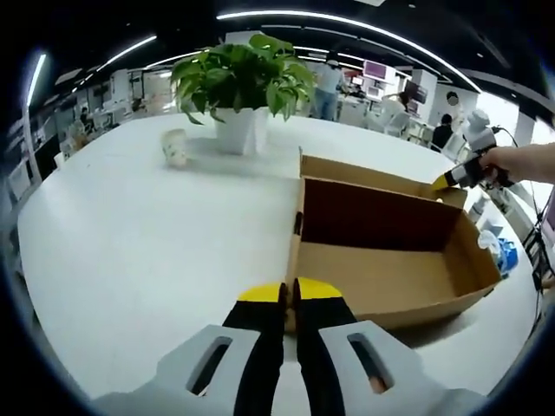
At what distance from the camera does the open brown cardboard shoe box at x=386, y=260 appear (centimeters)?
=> 22.9cm
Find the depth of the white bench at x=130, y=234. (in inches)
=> 8.6in
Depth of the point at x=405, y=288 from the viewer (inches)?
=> 7.4in
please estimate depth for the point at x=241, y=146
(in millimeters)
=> 448mm
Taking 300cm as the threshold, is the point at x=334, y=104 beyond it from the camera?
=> no
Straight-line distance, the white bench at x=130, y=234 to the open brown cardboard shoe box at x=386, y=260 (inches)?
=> 15.9in
